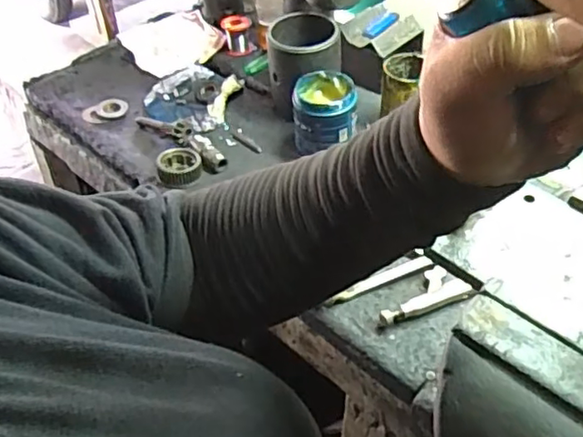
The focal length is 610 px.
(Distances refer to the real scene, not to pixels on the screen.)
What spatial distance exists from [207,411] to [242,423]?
1.7 cm

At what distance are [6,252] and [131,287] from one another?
0.060 meters

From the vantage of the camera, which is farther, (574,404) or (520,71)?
(574,404)

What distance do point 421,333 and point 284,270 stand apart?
404 millimetres

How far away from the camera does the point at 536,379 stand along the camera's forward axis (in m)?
0.345

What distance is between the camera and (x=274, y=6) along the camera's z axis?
43.55 inches

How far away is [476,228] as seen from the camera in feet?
1.434

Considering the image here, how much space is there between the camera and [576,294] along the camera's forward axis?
1.301 feet

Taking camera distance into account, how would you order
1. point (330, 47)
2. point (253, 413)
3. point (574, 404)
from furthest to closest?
point (330, 47) > point (574, 404) > point (253, 413)

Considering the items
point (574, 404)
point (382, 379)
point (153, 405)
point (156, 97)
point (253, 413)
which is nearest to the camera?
point (153, 405)

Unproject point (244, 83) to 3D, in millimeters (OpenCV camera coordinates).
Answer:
(-84, -242, 1102)

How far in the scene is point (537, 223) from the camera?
442 mm

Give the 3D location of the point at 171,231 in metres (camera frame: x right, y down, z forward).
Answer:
(-0.067, 0.007, 0.350)

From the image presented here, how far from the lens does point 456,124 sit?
0.692ft

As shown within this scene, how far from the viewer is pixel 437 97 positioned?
205 millimetres

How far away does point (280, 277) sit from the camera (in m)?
0.328

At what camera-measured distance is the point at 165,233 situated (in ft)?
1.141

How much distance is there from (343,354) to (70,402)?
523 mm

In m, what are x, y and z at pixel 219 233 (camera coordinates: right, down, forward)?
(-0.040, 0.008, 0.345)

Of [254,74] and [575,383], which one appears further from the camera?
[254,74]

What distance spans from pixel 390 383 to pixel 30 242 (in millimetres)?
483

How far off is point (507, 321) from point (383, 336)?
323mm

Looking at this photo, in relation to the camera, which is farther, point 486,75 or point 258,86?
point 258,86
